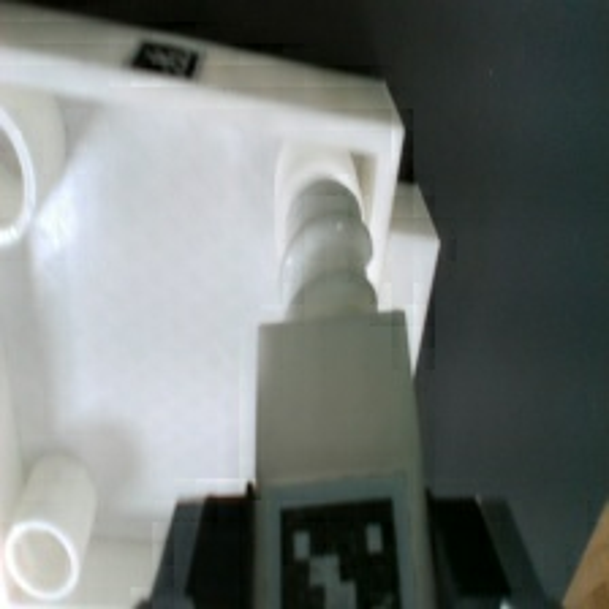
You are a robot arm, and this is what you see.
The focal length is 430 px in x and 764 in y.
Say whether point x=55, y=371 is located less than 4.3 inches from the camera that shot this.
No
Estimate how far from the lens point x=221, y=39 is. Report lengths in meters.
Point x=221, y=39 sits about 0.162 meters away.
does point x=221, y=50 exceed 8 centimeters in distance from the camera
Yes
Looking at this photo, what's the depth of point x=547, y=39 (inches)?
Close to 6.7 inches.
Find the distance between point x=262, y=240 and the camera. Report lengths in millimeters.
Around 184 millimeters.
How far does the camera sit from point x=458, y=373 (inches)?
The camera is 8.6 inches from point x=458, y=373.
